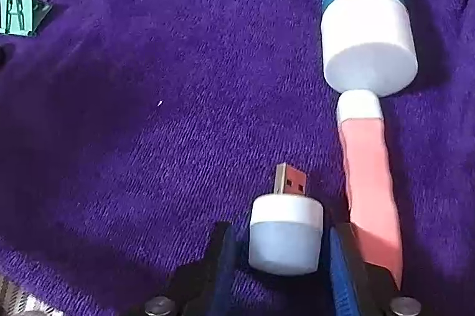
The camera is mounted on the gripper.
Operator: how wide would u say the USB light is
a) 3.3 cm b) 6.9 cm c) 2.2 cm d) 4.8 cm
Robot: c
Operator: What distance is there between the pink tube @ (370, 186) and the USB light @ (284, 233)?
a) 3.4 cm b) 6.5 cm
Robot: a
Operator: Between the USB light and the white bottle, which is at greater depth?
a) the white bottle b) the USB light
Robot: a
Operator: How far away from the viewer does the pink tube sit?
a) 12.4 cm b) 2.2 cm c) 7.0 cm d) 4.0 cm
Robot: a
